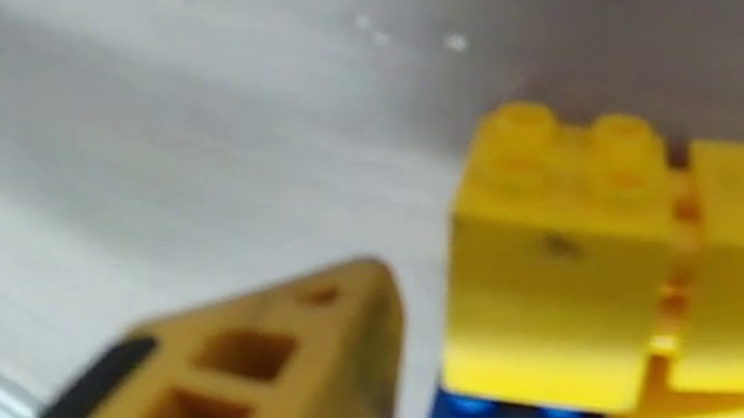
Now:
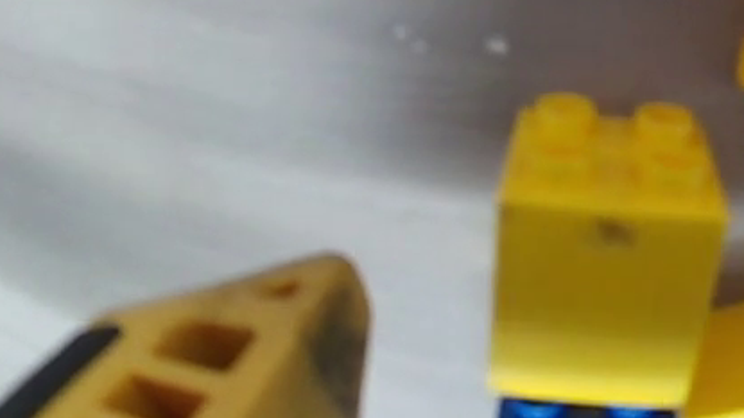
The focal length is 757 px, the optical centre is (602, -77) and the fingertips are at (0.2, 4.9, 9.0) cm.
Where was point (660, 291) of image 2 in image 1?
[605, 305]
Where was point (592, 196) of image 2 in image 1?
[544, 211]
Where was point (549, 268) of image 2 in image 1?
[499, 276]
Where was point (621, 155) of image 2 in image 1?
[577, 170]
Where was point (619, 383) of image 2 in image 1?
[562, 386]
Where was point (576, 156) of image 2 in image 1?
[532, 170]
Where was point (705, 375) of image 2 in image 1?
[645, 385]
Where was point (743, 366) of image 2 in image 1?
[679, 378]
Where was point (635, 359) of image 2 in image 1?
[578, 366]
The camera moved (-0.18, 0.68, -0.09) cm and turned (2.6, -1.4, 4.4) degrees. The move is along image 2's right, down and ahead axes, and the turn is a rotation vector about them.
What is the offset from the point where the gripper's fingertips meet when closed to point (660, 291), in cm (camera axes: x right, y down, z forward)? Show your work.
Same point in image 1: (605, 305)
Lens distortion: small
Without the rotation = (605, 305) rotated by (-2.6, 1.4, -4.4) degrees = (655, 347)
Shift in y = 347 - 291 = 56 px
Pixels from centre = 347 - (-77) = 424 px
Depth = (focal length * move down - pixels from centre * move ahead) / shift = (757 * 0.68 - 424 * (-0.09)) / 56 = (514.76 - (-38.16)) / 56 = 552.92 / 56 = 9.9 cm
Right of the camera ≈ 0.8 cm
Down from the camera ≈ 5.3 cm
Offset = (right, down, depth) - fingertips = (0.8, 5.3, 9.9) - (0.2, 4.9, 9.0) = (0.6, 0.4, 0.9) cm
Is that point where the fingertips would close? maybe
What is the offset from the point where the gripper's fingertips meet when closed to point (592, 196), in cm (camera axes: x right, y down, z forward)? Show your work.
Same point in image 1: (544, 211)
Lens distortion: small
Without the rotation = (544, 211) rotated by (-2.6, 1.4, -4.4) degrees = (586, 254)
Shift in y = 254 - 196 = 58 px
Pixels from centre = 254 - (-77) = 331 px
Depth = (focal length * move down - pixels from centre * move ahead) / shift = (757 * 0.68 - 331 * (-0.09)) / 58 = (514.76 - (-29.79)) / 58 = 544.55 / 58 = 9.4 cm
Right of the camera ≈ -0.1 cm
Down from the camera ≈ 3.6 cm
Offset = (right, down, depth) - fingertips = (-0.1, 3.6, 9.4) - (0.2, 4.9, 9.0) = (-0.3, -1.3, 0.4) cm
Is that point where the fingertips would close? maybe
